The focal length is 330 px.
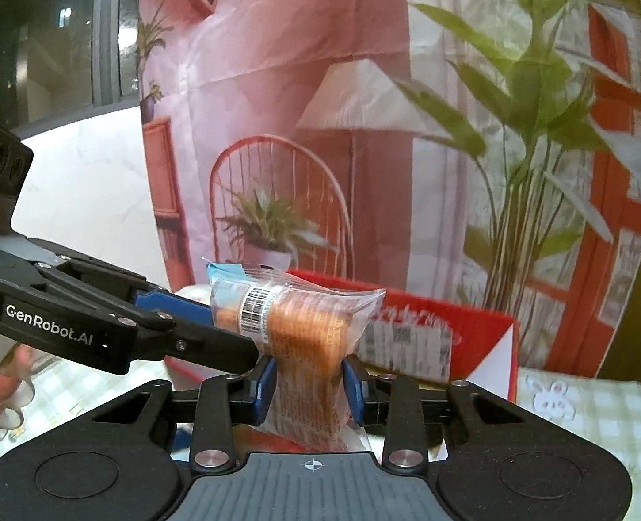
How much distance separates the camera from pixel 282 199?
0.668m

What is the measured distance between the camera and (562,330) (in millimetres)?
412

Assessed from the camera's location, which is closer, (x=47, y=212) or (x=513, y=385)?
(x=513, y=385)

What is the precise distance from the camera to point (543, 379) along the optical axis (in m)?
0.389

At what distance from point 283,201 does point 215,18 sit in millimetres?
482

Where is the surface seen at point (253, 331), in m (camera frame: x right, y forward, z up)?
(-0.032, 0.152, -0.034)

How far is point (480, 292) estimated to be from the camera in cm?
49.3

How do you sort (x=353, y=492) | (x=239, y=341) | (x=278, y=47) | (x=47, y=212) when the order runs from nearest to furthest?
(x=353, y=492) < (x=239, y=341) < (x=278, y=47) < (x=47, y=212)

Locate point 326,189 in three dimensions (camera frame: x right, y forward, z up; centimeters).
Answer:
(1.0, 59.9, 13.1)

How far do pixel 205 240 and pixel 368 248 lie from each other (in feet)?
1.609

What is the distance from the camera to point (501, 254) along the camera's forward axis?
45.3 cm

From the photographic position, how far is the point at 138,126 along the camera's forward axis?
38.69 inches

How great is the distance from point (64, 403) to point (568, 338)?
2.605 ft

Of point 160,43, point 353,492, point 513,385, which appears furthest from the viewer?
point 160,43

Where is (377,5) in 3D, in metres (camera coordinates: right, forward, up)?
(0.093, 0.407, 0.411)

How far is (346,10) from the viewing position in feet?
1.438

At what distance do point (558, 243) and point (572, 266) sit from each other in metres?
0.043

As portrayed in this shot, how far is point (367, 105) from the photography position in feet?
1.617

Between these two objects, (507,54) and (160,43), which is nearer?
(507,54)

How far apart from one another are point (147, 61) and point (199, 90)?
304mm

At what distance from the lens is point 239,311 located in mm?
156

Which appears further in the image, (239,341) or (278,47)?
(278,47)

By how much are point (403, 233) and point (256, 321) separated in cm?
43.5
